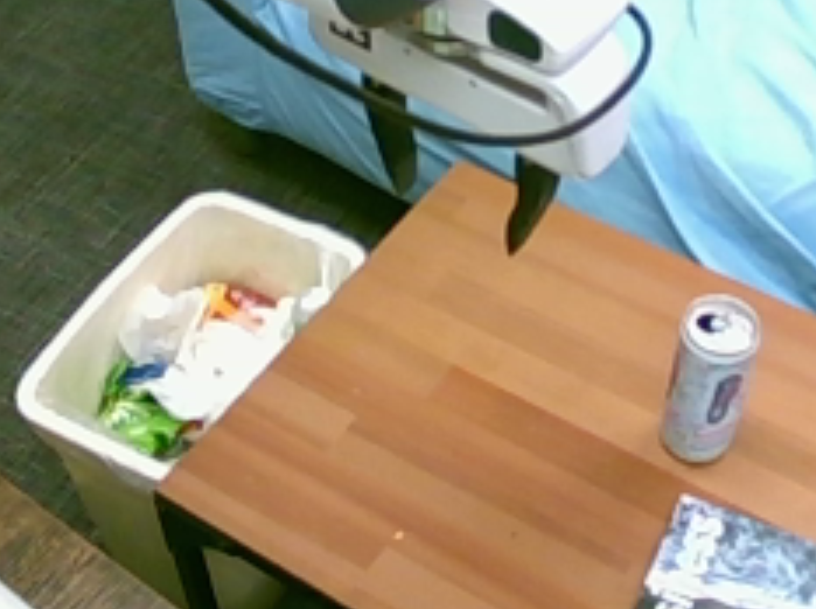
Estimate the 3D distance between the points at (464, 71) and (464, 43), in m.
0.03
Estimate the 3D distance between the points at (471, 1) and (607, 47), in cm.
7.6
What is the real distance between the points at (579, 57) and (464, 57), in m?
0.08
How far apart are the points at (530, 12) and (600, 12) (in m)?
0.04
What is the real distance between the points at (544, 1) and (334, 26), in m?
0.16
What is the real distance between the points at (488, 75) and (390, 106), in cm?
10.1
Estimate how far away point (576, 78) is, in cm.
68.5
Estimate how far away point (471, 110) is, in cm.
75.9
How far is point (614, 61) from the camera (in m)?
0.70
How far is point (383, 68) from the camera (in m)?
0.79
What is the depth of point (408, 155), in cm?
85.1
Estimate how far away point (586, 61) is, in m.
0.69
